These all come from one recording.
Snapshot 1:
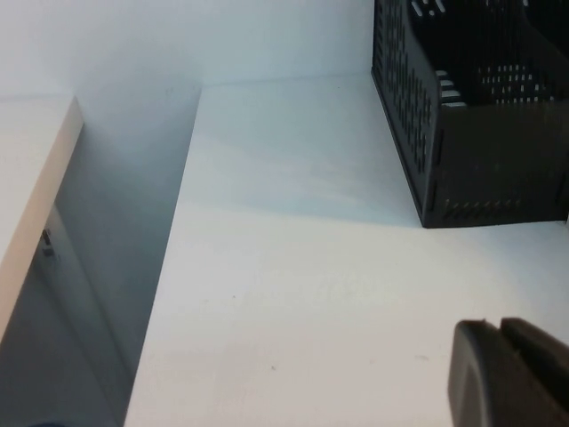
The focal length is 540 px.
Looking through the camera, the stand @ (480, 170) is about 0.378 m away.
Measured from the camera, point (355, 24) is 0.583 m away.
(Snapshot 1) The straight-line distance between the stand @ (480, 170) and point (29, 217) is 0.367 m.
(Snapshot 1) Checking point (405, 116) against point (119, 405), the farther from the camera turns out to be point (119, 405).
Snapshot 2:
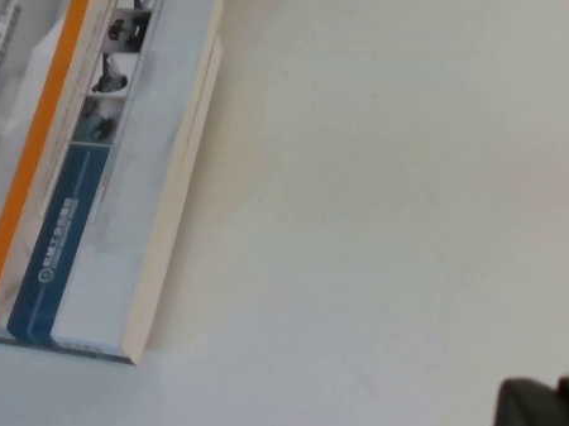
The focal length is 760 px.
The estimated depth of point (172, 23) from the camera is 0.379 m.
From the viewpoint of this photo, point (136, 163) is 0.349 m away.
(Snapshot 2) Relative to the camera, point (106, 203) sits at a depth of 0.342 m.
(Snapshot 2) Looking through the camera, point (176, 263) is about 0.375 m away.
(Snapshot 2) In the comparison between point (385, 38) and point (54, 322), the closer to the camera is point (54, 322).
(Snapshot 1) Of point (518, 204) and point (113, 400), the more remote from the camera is point (113, 400).
